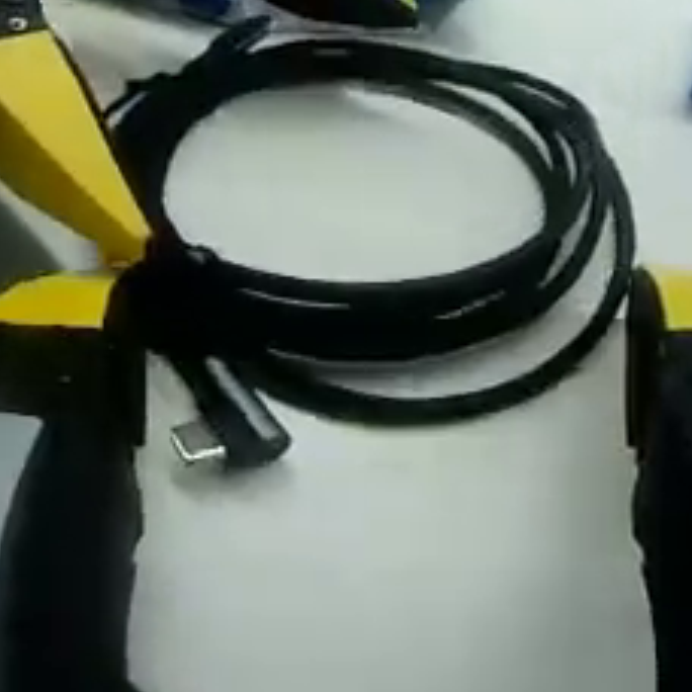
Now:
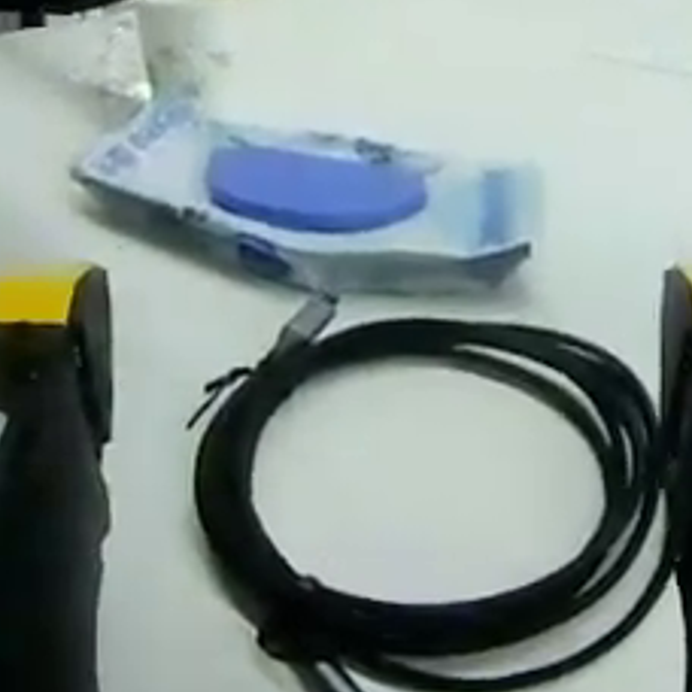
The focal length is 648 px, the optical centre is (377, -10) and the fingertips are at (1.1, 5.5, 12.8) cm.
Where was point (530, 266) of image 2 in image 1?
[473, 12]
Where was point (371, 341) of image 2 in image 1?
[307, 67]
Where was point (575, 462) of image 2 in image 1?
[517, 185]
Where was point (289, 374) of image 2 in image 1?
[217, 87]
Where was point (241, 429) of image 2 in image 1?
[159, 134]
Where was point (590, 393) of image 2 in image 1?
[531, 119]
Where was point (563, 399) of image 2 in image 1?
[502, 124]
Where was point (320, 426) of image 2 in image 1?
[247, 142]
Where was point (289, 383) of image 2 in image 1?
[217, 97]
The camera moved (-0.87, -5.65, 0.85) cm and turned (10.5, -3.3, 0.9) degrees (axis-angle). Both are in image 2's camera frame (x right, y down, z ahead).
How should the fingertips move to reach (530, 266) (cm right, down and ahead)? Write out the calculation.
Match in image 1: (473, 12)
Lens distortion: too large to triangulate
Depth by eye: about 25.3 cm
Right of the camera: about 6.5 cm
Down from the camera: about 11.7 cm
From the fingertips = (right, down, depth) - fingertips = (6.5, 11.7, 25.3) - (1.1, 5.5, 12.8) = (5.4, 6.2, 12.5) cm
Between the fingers? no
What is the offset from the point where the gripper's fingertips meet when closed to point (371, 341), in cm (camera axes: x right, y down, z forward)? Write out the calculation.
Match in image 1: (307, 67)
Lens distortion: too large to triangulate
Depth by eye: about 19.4 cm
Right of the camera: about -0.2 cm
Down from the camera: about 11.7 cm
From the fingertips = (right, down, depth) - fingertips = (-0.2, 11.7, 19.4) - (1.1, 5.5, 12.8) = (-1.3, 6.2, 6.6) cm
Between the fingers? no
